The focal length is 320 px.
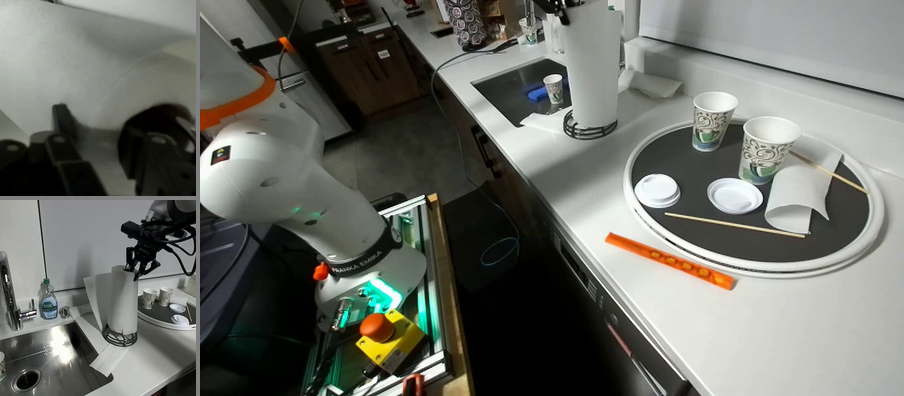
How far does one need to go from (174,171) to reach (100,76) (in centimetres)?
6.7

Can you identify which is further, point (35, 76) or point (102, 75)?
point (35, 76)

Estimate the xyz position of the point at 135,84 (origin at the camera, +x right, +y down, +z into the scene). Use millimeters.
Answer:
(17, -6, 156)

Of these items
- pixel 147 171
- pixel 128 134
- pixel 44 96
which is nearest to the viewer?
pixel 147 171

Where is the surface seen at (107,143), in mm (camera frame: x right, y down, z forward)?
(4, 22, 159)

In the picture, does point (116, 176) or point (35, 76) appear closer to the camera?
point (116, 176)

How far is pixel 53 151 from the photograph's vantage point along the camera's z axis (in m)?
0.12

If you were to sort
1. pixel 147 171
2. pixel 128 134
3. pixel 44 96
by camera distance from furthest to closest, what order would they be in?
1. pixel 44 96
2. pixel 128 134
3. pixel 147 171

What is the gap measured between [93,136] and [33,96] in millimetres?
61

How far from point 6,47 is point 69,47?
7.3 cm

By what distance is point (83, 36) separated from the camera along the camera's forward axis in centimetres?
19.5

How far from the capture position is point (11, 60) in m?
0.23

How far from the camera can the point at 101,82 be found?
15.7 centimetres

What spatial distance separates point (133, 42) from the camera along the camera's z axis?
17.4 centimetres

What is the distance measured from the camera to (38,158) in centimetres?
12.0

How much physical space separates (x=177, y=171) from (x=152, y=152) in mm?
20

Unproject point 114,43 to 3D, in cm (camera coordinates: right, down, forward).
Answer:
(0.9, -3.0, 17.8)

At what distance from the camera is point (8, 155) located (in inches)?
4.37

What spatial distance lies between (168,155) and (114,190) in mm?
58

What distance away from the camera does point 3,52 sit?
0.24 m

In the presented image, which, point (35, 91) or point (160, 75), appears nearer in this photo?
point (160, 75)

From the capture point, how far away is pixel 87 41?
0.615ft

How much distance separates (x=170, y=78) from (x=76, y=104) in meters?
0.05
